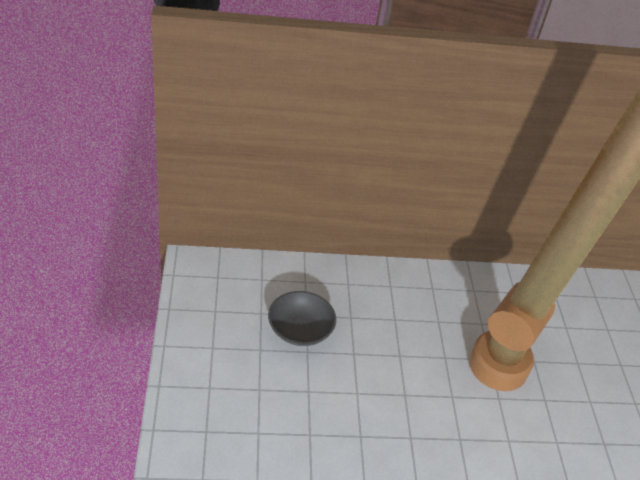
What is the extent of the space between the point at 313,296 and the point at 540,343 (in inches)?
12.20

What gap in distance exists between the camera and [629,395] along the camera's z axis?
3.303 feet

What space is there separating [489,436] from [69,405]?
49.88 inches

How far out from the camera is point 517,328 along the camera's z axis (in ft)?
2.988

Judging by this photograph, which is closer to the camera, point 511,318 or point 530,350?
point 511,318

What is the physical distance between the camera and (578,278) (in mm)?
1148

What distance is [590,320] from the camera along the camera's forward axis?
1092 mm

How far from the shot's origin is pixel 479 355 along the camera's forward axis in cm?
98.1

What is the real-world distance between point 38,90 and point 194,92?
2.063 meters

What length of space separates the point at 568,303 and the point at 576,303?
0.47 inches

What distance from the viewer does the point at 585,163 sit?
1023 millimetres

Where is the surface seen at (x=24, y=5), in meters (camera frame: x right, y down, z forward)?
(-1.185, -0.941, 3.161)

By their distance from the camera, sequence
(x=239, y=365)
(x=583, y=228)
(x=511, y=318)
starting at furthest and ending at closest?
(x=239, y=365) > (x=511, y=318) > (x=583, y=228)

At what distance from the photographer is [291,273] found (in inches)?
42.87

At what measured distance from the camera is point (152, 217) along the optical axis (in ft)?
7.844

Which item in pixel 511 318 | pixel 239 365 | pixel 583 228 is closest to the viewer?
pixel 583 228

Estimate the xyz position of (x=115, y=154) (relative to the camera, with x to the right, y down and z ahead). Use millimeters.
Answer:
(-669, -280, 2578)

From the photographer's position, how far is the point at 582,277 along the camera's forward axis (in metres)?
1.150

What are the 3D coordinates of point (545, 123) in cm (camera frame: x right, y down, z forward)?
(27.9, -14.4, 97.5)

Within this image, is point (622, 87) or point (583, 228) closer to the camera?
point (583, 228)

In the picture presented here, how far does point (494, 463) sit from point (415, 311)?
0.234m

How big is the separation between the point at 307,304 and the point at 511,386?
0.278 metres
